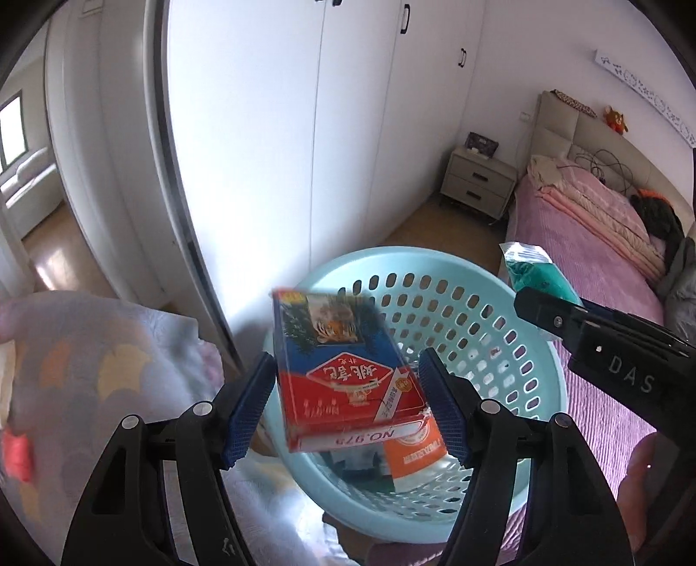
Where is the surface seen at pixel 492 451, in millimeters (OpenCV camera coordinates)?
(38, 42, 52)

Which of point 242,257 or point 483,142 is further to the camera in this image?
point 483,142

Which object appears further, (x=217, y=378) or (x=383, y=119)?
(x=383, y=119)

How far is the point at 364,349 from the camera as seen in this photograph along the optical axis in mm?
123

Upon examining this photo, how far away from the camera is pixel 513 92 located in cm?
122.1

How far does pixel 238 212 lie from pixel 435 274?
382 mm

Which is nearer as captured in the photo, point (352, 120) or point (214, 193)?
point (214, 193)

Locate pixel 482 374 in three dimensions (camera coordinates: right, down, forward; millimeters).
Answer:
(166, 106, 286)

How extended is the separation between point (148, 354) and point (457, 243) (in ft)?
5.26

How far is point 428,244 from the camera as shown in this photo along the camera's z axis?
145.6cm

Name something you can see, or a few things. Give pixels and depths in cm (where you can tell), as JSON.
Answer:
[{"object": "light blue perforated basket", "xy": [474, 305], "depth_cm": 29.0}, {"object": "red scrap", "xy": [17, 453]}]

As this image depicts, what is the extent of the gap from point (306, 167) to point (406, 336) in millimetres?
466

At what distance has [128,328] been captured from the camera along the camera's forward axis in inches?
5.85

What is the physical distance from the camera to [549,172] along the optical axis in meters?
1.03

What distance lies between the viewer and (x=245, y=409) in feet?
0.25

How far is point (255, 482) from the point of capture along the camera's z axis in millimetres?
123

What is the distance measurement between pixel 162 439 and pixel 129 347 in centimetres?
12.3

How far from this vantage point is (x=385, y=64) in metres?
0.59
